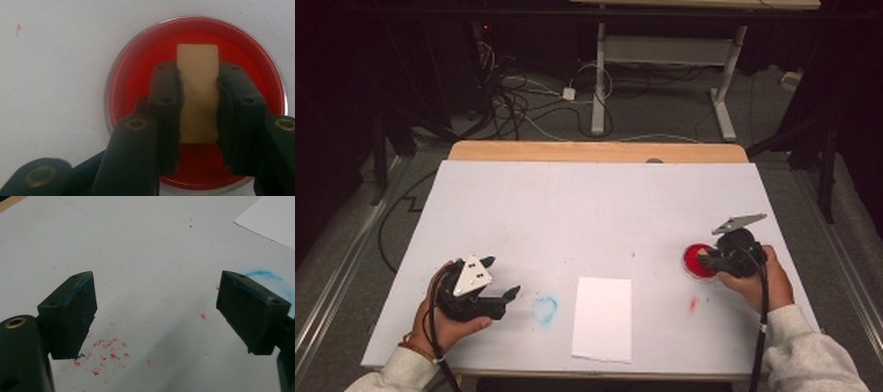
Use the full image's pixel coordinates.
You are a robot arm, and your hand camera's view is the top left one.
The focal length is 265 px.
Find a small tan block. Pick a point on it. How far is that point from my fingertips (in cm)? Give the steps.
Where the fingertips would meet: at (194, 96), depth ≈ 11.2 cm
Small tan block: at (198, 89), depth ≈ 9.3 cm
Forward = object depth − fingertip depth = 9.3 − 11.2 = -1.9 cm
Right of the fingertips ≈ 0.0 cm
Down from the fingertips ≈ -0.4 cm
Total distance = √(forward² + right² + down²) = √((-1.9)² + 0.0² + (-0.4)²) = 1.9 cm
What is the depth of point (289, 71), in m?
0.13
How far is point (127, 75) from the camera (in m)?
0.12
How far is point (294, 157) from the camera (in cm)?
6.0
